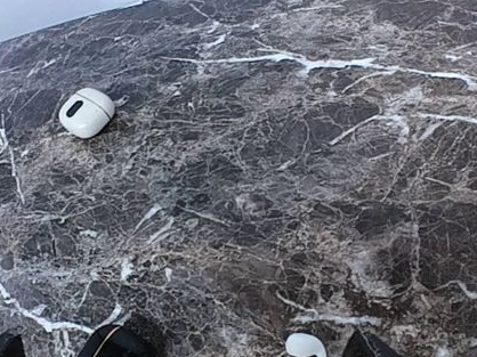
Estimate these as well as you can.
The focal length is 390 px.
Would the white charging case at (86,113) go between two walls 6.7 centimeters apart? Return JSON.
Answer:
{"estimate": true}
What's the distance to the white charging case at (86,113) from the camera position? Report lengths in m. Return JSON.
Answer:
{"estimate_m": 0.326}
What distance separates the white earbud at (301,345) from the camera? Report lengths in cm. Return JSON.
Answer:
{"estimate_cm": 17.8}
